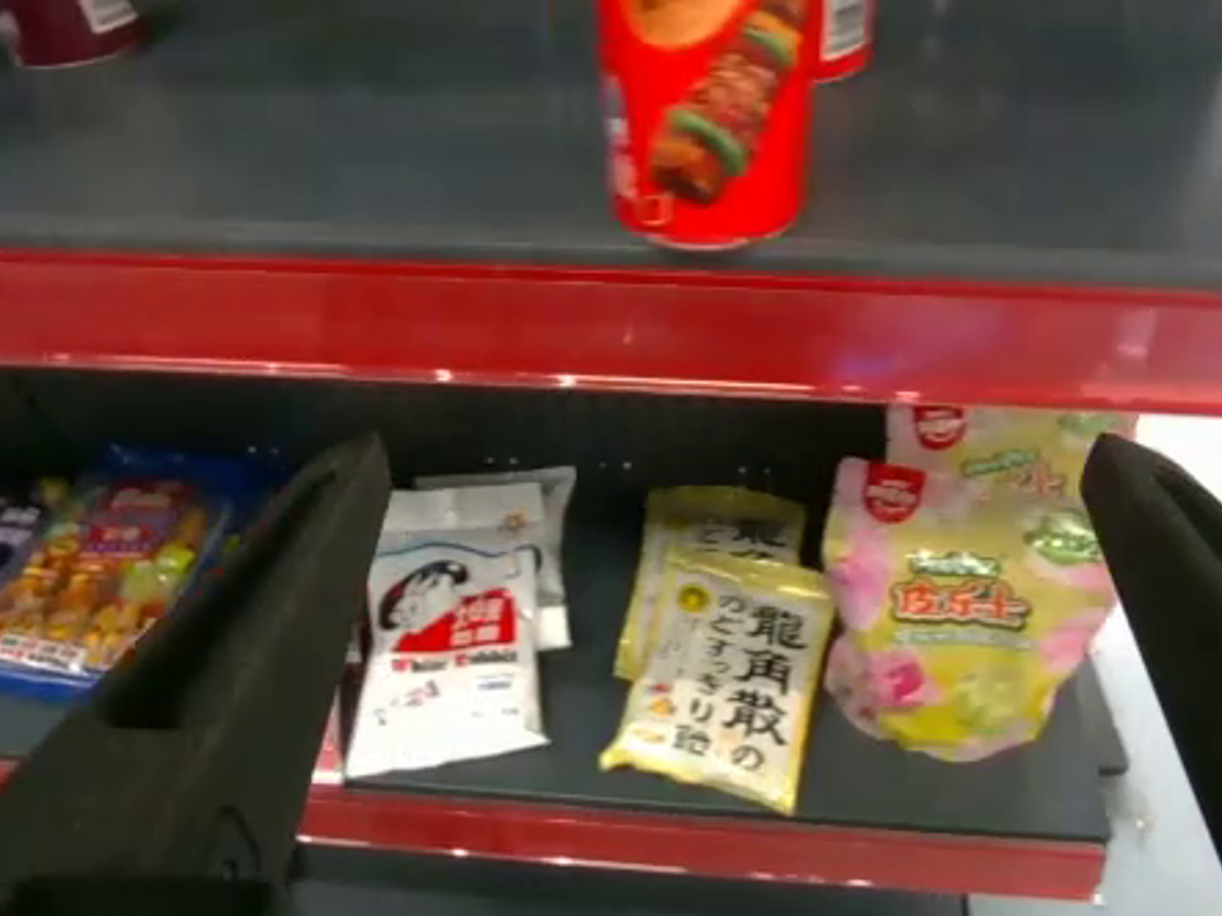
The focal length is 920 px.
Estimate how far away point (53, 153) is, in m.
0.37
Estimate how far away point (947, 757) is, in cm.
62.5
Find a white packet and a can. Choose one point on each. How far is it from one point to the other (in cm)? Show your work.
White packet: at (448, 702), depth ≈ 63.9 cm
Can: at (710, 59), depth ≈ 25.7 cm
Offset in the image plane ≈ 31.3 cm
Depth offset = 63.9 − 25.7 = 38.2 cm
Straight-line distance = √(offset in the image plane² + depth offset²) = √(31.3² + 38.2²) = 49.4 cm
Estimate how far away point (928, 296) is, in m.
0.29
